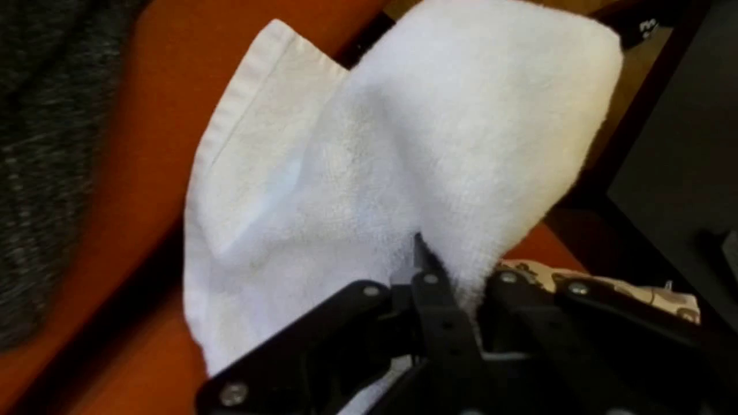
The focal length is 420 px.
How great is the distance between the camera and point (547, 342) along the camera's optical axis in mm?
92

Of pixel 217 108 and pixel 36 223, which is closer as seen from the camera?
pixel 36 223

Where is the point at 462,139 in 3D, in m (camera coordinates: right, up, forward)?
(0.029, 0.023, 0.137)

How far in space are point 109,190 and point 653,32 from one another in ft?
5.11

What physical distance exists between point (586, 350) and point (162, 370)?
8.49 inches

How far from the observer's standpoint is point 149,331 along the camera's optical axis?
0.23 metres

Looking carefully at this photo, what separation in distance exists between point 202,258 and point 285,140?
0.237 feet

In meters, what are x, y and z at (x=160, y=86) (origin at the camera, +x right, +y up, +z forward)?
(-0.103, 0.060, 0.206)

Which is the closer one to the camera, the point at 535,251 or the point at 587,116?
the point at 587,116

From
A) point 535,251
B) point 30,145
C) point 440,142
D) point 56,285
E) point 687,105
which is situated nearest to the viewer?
point 440,142

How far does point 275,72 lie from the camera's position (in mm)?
215

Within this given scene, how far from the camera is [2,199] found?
0.16m

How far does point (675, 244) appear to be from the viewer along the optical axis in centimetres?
70.8

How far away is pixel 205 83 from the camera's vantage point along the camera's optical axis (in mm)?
213

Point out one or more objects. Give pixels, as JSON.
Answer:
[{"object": "towel", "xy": [358, 173]}]

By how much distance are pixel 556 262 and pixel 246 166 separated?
0.50 m

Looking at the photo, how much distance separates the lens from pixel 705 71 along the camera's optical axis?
721 millimetres

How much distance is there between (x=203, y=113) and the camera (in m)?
0.21
